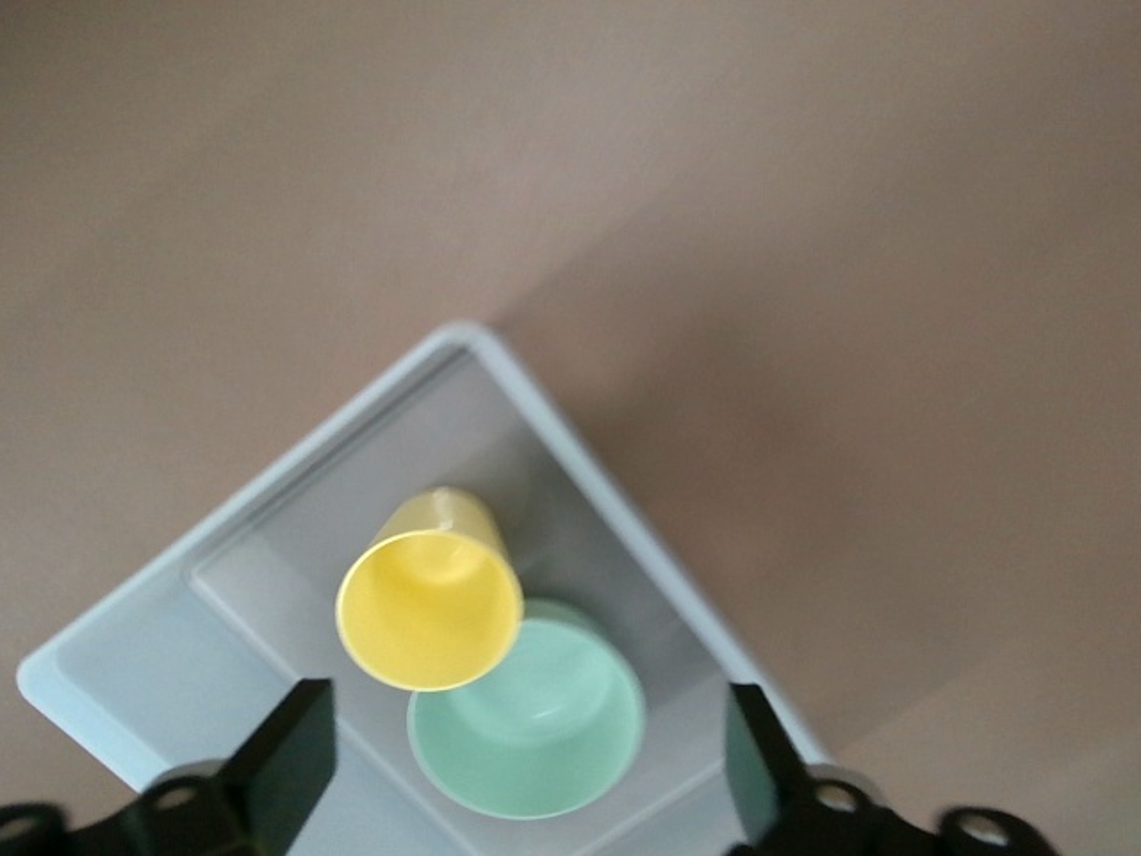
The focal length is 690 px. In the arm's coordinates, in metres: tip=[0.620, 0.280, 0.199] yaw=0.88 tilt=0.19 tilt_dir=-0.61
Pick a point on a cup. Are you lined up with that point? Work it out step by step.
Cup: at (426, 612)
Spot straight below the gripper: (549, 449)
Offset right in the image ≈ -0.060 m
Offset up in the image ≈ -0.068 m
Image right, in the arm's axes = (cos(yaw), sin(yaw)) = (cos(0.88), sin(0.88)) = (0.637, 0.771)
Image up, in the arm's axes = (-sin(yaw), cos(yaw)) = (-0.771, 0.637)
Move = offset right × image right + offset up × image up = -0.060 × (0.637, 0.771) + (-0.068) × (-0.771, 0.637) = (0.014, -0.090) m
Goal = tip + move = (0.620, 0.280) + (0.014, -0.090) = (0.634, 0.190) m
Distance to move = √(0.014² + (-0.090)²) = 0.091 m
Lined up (within 0.02 m)? 0.091 ≥ 0.02, so no
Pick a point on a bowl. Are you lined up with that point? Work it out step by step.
Bowl: at (535, 740)
Spot straight below the gripper: (549, 449)
Offset right in the image ≈ -0.013 m
Offset up in the image ≈ -0.171 m
Image right, in the arm's axes = (cos(yaw), sin(yaw)) = (cos(0.88), sin(0.88)) = (0.637, 0.771)
Image up, in the arm's axes = (-sin(yaw), cos(yaw)) = (-0.771, 0.637)
Move = offset right × image right + offset up × image up = -0.013 × (0.637, 0.771) + (-0.171) × (-0.771, 0.637) = (0.124, -0.119) m
Goal = tip + move = (0.620, 0.280) + (0.124, -0.119) = (0.744, 0.161) m
Distance to move = √(0.124² + (-0.119)²) = 0.172 m
Lined up (within 0.02 m)? 0.172 ≥ 0.02, so no
